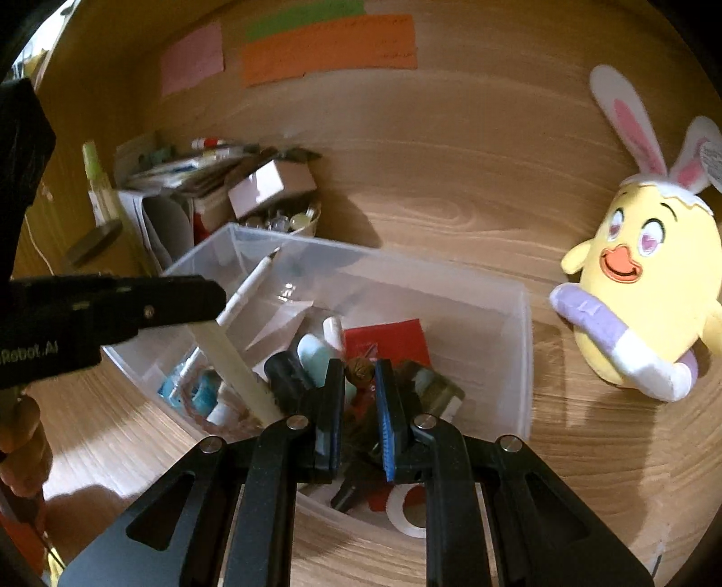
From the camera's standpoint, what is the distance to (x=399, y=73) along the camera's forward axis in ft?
0.66

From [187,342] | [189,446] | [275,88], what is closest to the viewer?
[189,446]

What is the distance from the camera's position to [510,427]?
105 mm

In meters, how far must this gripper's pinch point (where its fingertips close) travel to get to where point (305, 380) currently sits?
0.06

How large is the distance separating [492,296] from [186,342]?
0.25 meters

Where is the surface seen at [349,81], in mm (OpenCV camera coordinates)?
(-6, -221, 220)

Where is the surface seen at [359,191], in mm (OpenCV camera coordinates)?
(4, -123, 301)

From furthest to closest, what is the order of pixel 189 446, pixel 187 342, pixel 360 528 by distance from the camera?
pixel 187 342, pixel 189 446, pixel 360 528

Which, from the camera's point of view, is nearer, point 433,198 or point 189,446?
point 189,446

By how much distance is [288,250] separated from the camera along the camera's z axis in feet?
0.73

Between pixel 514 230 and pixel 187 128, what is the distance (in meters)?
0.47

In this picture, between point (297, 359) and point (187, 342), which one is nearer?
point (297, 359)

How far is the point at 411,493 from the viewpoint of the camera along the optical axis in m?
0.12

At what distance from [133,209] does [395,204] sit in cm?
29.2

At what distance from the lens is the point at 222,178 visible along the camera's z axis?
0.26m

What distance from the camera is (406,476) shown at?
0.218 feet

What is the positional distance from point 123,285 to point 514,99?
1.018 feet

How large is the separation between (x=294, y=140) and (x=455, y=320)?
0.864ft

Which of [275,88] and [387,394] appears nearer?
[387,394]

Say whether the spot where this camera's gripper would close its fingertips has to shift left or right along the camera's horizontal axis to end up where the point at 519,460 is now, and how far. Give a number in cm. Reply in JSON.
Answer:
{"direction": "right", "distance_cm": 4.4}

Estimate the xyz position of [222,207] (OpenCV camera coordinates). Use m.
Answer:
(-0.152, -0.105, 0.278)

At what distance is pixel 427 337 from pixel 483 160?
180mm

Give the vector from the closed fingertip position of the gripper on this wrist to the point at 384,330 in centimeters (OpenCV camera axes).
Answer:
(1.9, -1.5, 6.7)

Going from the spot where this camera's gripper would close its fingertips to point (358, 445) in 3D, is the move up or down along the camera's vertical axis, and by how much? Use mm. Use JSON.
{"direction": "down", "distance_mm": 36}

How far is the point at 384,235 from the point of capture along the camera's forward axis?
0.32 m

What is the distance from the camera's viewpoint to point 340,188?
30.6 cm

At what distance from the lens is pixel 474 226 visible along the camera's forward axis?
10.88 inches
